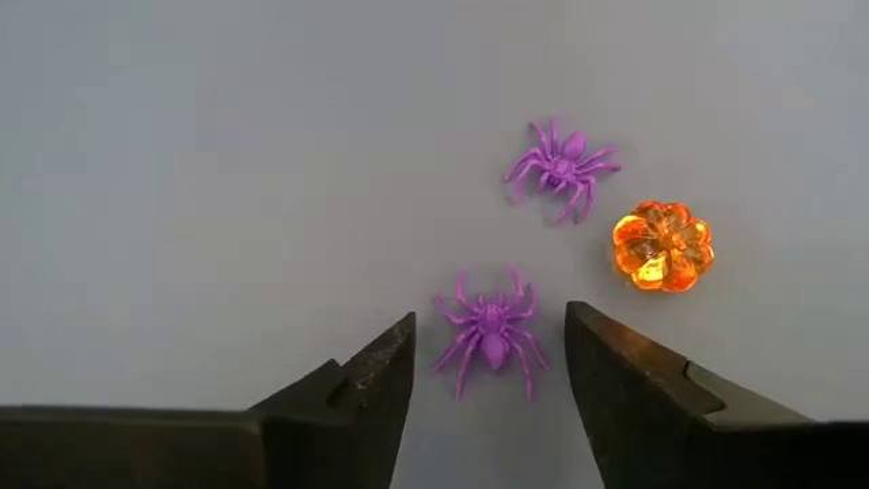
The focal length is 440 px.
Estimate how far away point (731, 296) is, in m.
0.113
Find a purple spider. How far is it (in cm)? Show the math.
Location: (568, 170)
Endpoints: (523, 155), (595, 190)
Apparent size = sqrt((595 - 523)^2 + (190 - 155)^2) = 80 px
Actual size ≈ 2.2 cm
Distance = focal length * actual size / apparent size = 440 * 2.2 / 80 = 12.1 cm
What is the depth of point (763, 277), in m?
0.115
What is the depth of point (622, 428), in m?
0.078
